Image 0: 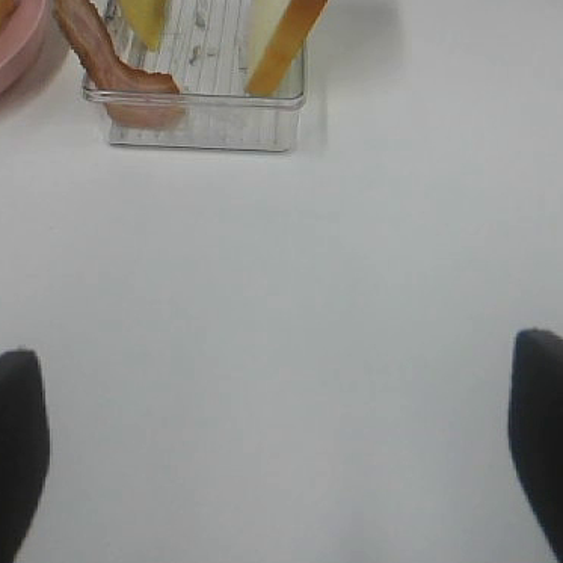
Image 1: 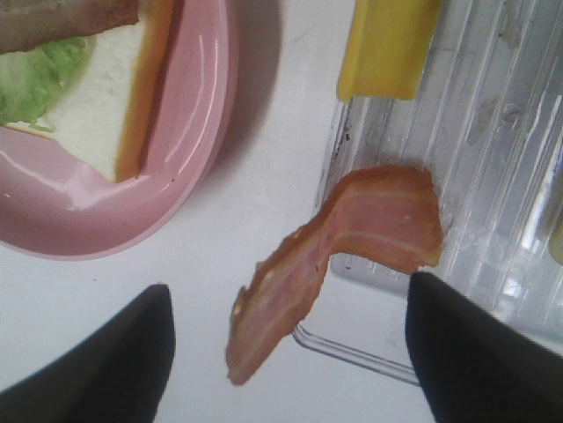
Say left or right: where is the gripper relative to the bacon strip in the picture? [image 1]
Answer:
Left
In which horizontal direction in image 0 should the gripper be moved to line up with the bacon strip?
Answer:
Left
